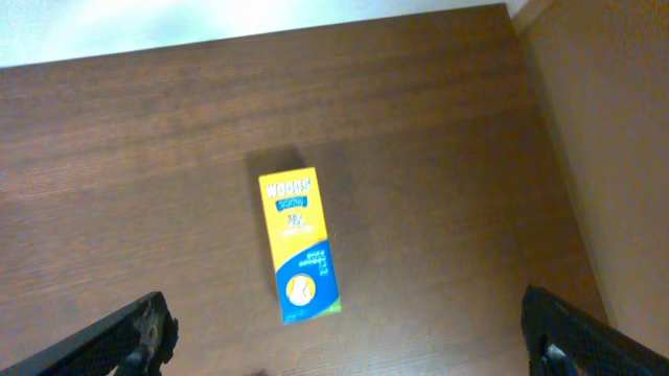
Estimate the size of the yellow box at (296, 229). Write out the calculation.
True span: about 14.2 cm
Endpoints: (285, 171), (313, 317)
Apparent span = sqrt((313 - 285)^2 + (317 - 171)^2) = 149 px
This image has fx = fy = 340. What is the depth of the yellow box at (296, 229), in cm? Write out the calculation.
Distance = focal length * true span / apparent span = 340 * 14.2 / 149 = 32.4 cm
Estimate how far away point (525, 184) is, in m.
0.424
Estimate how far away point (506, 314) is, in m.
0.388
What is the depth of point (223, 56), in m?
0.405
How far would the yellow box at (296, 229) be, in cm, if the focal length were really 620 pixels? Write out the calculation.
Distance = focal length * true span / apparent span = 620 * 14.2 / 149 = 59.1 cm
